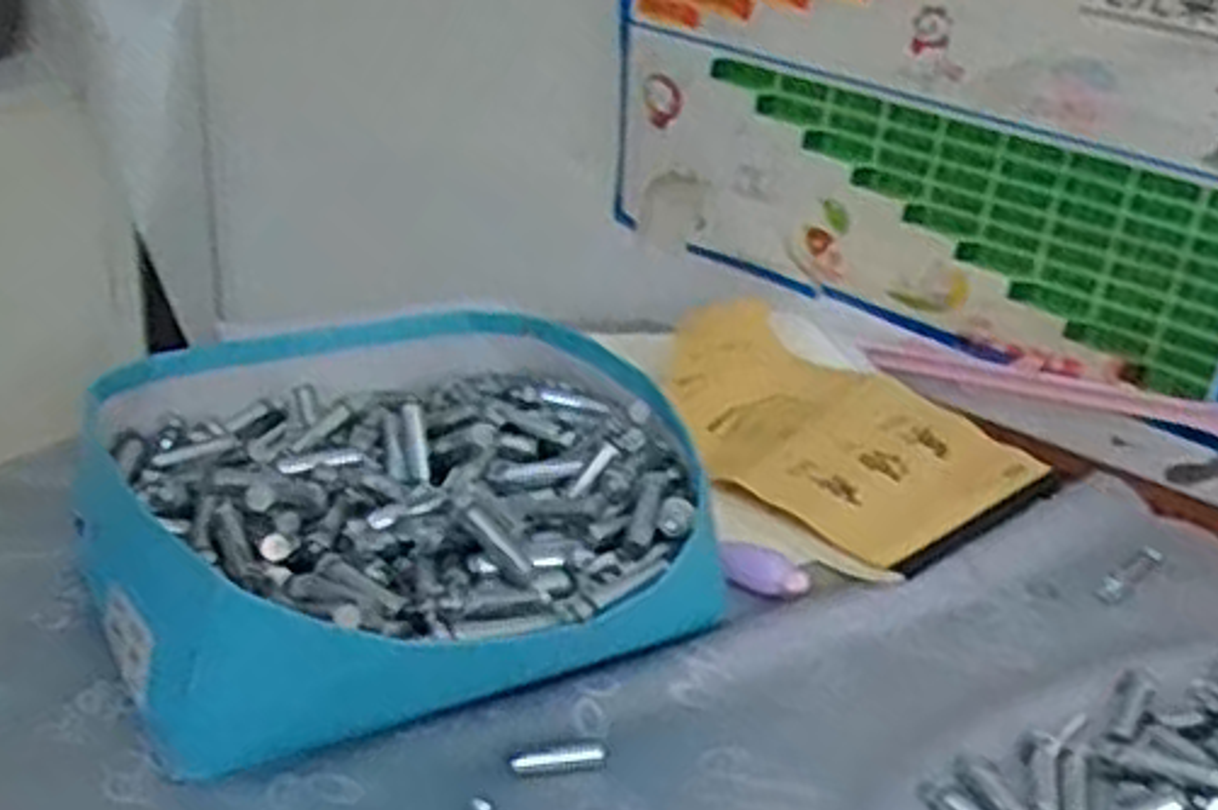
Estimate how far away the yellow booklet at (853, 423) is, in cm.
83.6
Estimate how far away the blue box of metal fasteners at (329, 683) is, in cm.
67.5
